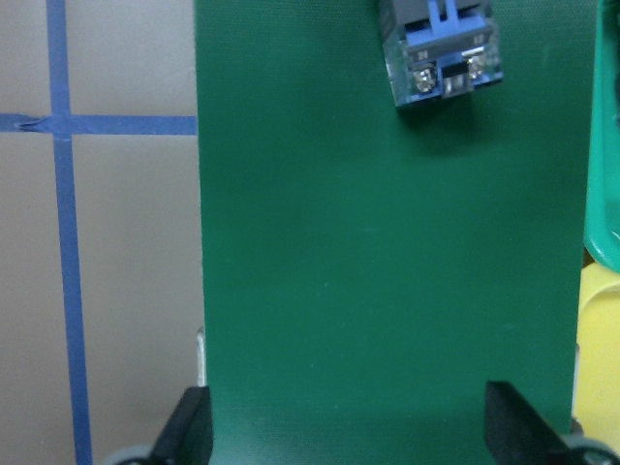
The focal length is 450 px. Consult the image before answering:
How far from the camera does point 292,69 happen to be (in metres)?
0.169

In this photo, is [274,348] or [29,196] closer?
[274,348]

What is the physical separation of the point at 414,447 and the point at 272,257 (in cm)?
9.9

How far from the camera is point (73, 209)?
24.7cm

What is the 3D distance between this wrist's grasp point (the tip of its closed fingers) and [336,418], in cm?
3.2

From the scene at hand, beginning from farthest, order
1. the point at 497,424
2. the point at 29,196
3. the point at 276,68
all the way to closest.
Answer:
the point at 29,196
the point at 276,68
the point at 497,424

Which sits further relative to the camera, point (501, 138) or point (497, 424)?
point (501, 138)

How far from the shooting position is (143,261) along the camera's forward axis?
249 millimetres

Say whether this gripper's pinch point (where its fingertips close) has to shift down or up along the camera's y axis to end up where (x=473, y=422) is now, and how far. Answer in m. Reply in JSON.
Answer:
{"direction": "down", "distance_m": 0.021}

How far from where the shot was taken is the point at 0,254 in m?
0.250

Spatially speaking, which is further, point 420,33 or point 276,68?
point 276,68

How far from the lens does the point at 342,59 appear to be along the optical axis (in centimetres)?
16.9

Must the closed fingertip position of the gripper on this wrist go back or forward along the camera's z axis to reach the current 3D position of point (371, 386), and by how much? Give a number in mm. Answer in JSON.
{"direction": "forward", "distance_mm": 24}

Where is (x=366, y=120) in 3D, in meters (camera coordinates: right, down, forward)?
(0.021, -0.043, 0.171)

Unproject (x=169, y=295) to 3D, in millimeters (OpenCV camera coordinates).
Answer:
(-80, 35, 252)

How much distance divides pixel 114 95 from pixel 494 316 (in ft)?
0.705

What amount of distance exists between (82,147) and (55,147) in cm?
1.5

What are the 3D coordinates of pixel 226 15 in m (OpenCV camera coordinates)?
(-0.032, -0.080, 0.166)

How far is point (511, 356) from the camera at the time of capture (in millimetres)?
181

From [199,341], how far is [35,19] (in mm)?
192

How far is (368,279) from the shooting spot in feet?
0.587

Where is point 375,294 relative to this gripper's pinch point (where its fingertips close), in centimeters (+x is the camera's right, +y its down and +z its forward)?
(1.3, -3.3, 1.9)

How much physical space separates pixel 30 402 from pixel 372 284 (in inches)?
8.64

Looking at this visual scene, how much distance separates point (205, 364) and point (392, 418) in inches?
3.15

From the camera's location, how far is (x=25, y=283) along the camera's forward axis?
0.252 m

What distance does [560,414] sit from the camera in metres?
0.184

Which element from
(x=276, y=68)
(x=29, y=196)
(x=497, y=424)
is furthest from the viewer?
(x=29, y=196)
